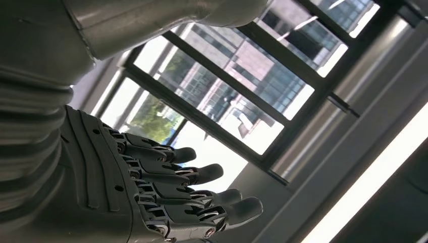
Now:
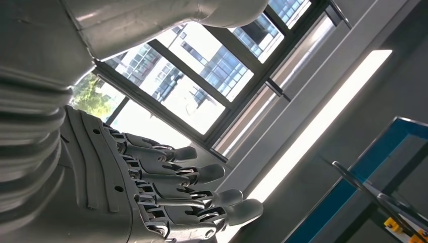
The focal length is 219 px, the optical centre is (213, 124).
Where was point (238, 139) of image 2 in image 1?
[299, 160]
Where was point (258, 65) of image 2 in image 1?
[318, 79]
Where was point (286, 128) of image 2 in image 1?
[357, 147]
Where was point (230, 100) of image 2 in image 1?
[289, 118]
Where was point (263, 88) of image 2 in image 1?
[324, 104]
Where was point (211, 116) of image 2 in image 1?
[266, 137]
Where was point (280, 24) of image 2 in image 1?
[341, 34]
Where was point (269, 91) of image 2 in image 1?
[331, 107]
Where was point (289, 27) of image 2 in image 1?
[354, 36]
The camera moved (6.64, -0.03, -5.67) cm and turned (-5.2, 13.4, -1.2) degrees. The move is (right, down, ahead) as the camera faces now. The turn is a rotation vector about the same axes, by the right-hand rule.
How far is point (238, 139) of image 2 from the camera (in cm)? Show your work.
Same point in image 1: (299, 160)
Lens distortion: small
Corrected for the turn = (299, 160) rotated by (5.2, -13.4, 1.2) degrees = (243, 139)
Shift in x = 243 − 238 = 5 px, too small to triangulate
Estimated depth ≈ 322.8 cm
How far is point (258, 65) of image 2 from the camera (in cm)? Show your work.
Same point in image 1: (318, 79)
Lens distortion: small
Corrected for the turn = (318, 79) rotated by (5.2, -13.4, 1.2) degrees = (263, 64)
Shift in x = 263 − 258 = 5 px, too small to triangulate
Estimated depth ≈ 308.6 cm
